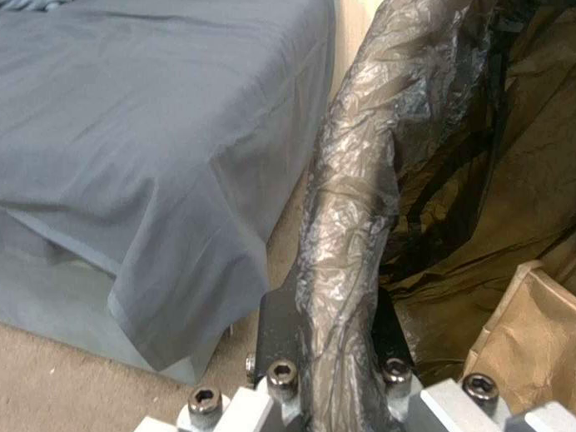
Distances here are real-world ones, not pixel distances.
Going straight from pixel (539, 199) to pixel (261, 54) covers 0.449 m.
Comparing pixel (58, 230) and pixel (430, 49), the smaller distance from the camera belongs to pixel (430, 49).
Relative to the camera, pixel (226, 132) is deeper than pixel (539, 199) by 0.263 m.
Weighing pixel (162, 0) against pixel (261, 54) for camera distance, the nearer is pixel (261, 54).
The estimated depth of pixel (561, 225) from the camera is 0.203 m.
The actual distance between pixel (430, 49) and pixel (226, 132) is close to 0.353 m.
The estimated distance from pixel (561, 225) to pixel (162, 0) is 0.777 m.
